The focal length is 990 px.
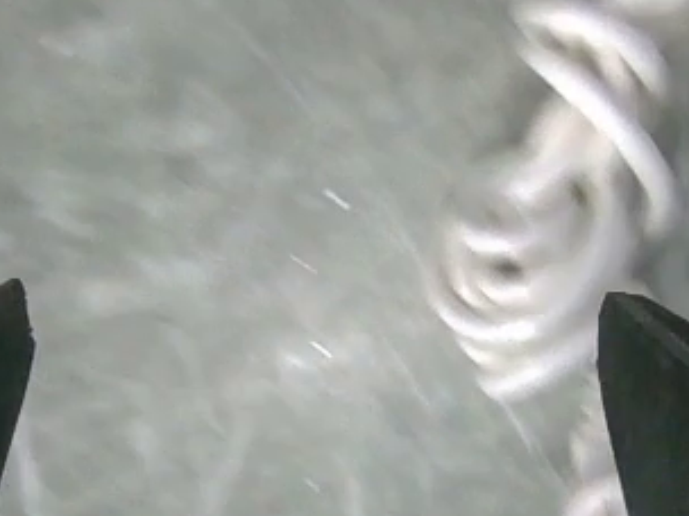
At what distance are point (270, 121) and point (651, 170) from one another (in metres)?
0.112

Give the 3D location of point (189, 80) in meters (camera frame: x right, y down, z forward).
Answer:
(-0.045, -0.052, 0.285)

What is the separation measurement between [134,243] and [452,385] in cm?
10.9

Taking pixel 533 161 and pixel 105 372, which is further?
pixel 105 372

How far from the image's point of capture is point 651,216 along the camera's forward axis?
23.8cm

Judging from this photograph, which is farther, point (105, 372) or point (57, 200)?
point (105, 372)

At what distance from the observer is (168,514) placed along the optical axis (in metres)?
0.359

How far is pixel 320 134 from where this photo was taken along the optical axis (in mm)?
281

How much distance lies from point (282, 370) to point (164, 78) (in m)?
0.100

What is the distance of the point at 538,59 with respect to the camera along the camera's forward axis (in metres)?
0.218

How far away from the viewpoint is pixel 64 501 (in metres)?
0.371

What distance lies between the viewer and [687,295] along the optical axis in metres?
0.269

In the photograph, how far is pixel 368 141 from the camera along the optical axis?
277 mm

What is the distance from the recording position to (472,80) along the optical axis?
261 millimetres

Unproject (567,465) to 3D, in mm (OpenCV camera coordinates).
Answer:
(68, 63, 304)

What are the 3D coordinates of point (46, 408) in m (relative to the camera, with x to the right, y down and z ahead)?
(-0.106, 0.053, 0.355)

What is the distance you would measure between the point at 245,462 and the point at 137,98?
0.129 m

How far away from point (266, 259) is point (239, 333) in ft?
0.097

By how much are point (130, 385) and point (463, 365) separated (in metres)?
0.116

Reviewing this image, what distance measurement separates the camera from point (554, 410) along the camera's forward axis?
0.296 meters

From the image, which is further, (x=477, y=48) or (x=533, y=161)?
(x=477, y=48)

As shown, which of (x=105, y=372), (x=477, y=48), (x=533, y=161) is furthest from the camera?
(x=105, y=372)

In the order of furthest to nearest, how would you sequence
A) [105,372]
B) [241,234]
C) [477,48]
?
1. [105,372]
2. [241,234]
3. [477,48]
